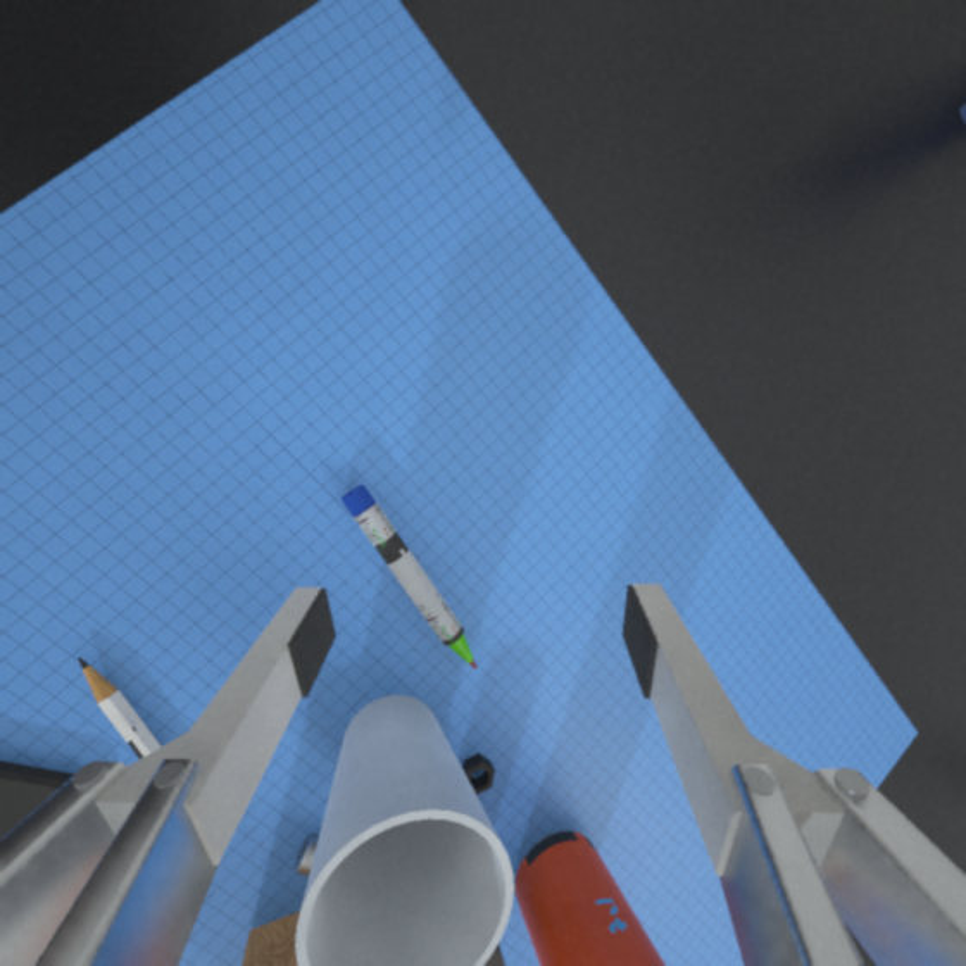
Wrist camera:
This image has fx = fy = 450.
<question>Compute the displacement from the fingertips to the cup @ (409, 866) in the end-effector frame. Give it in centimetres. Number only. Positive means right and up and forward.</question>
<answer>-2.9, -13.8, +0.0</answer>
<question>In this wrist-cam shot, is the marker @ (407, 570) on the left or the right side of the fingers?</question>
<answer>left</answer>
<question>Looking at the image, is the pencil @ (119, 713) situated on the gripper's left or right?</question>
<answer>left</answer>
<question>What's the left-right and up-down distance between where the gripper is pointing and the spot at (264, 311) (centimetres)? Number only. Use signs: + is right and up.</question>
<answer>-10.3, +8.0</answer>
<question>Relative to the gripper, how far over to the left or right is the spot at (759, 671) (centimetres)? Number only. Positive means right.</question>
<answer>+18.2</answer>
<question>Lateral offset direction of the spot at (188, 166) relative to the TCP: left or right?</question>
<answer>left</answer>
